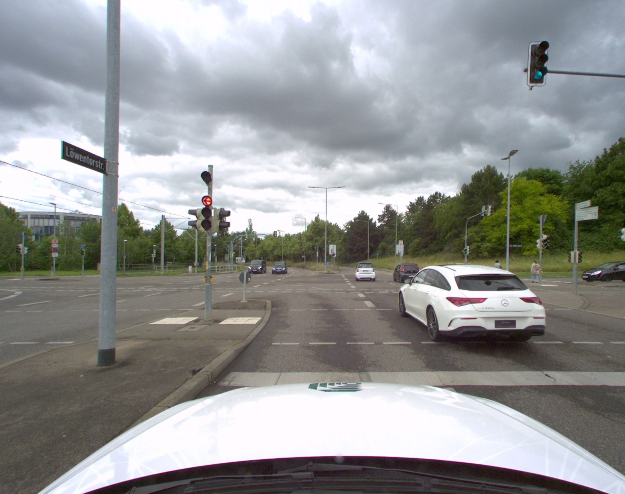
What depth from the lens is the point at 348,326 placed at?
7467 mm

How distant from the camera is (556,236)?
142ft

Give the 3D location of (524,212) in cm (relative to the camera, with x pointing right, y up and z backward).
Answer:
(2985, 477, -4399)

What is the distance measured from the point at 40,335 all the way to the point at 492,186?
55.6 meters

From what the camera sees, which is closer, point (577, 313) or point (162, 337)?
point (162, 337)

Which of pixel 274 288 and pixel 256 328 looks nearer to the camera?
pixel 256 328

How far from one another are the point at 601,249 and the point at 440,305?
165 ft

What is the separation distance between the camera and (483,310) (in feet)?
15.8

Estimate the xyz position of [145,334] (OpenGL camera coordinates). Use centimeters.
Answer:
(-340, -179, -676)

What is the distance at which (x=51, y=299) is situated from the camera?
1463 cm

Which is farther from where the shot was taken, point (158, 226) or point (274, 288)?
point (158, 226)

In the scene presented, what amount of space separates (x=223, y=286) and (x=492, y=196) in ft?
162

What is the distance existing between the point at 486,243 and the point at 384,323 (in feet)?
151

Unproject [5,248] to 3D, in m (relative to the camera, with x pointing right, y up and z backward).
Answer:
(-42.68, -0.31, -47.78)

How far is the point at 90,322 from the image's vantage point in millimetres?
8588

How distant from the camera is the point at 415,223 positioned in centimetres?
7477

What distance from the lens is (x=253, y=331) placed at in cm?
699

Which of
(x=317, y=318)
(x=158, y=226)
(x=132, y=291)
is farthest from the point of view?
(x=158, y=226)

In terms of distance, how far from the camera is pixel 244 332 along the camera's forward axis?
6.84m

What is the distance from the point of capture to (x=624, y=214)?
40.0 m

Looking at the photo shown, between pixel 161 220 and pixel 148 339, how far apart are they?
72.5 metres

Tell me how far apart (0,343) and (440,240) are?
7026 centimetres

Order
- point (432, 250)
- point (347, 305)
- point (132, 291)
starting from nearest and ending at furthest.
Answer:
1. point (347, 305)
2. point (132, 291)
3. point (432, 250)
